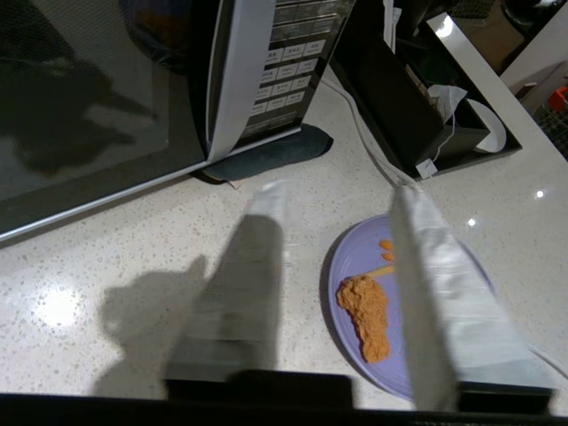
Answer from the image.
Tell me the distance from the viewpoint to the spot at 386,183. Around 0.48 m
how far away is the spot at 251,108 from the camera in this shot Around 0.32 m
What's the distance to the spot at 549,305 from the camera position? Around 0.47 m
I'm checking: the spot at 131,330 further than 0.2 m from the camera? Yes
